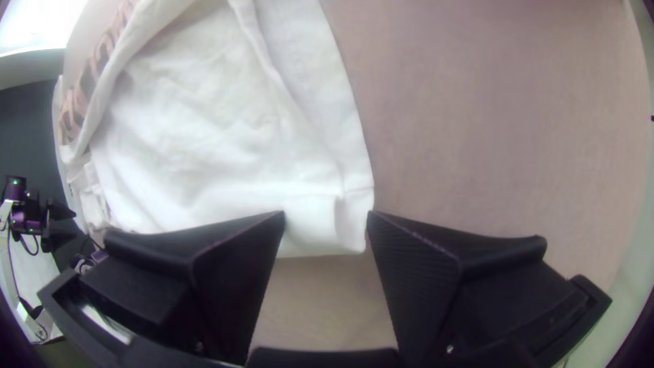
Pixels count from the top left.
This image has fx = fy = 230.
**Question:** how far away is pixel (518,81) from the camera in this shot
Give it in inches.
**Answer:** 3.8in

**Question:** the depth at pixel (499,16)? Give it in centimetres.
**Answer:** 8.9cm

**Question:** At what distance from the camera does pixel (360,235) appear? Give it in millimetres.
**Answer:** 132mm

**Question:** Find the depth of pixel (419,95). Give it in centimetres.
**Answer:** 11.5cm

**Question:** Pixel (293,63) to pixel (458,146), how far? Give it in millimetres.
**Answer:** 106mm

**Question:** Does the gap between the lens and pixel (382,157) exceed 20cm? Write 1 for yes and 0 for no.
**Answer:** 0

